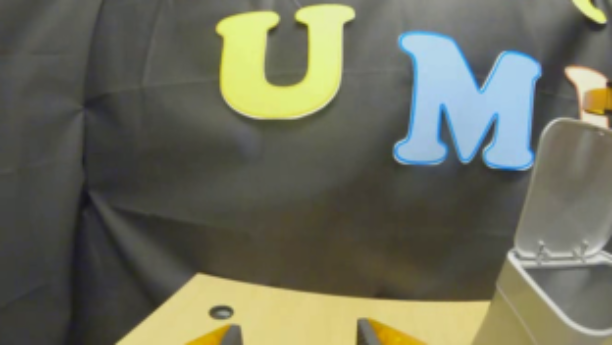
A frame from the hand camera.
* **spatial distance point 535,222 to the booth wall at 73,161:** 117.4 centimetres
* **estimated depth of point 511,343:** 22.4 centimetres
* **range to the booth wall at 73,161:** 75.4 centimetres
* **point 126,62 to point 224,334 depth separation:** 63.2 centimetres
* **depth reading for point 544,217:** 29.9 centimetres
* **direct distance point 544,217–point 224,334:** 40.7 centimetres
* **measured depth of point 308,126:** 67.7 centimetres
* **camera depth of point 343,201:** 67.5 centimetres
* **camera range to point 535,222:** 30.4 centimetres
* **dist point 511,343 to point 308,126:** 61.5 centimetres
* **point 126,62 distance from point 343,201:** 81.2 centimetres
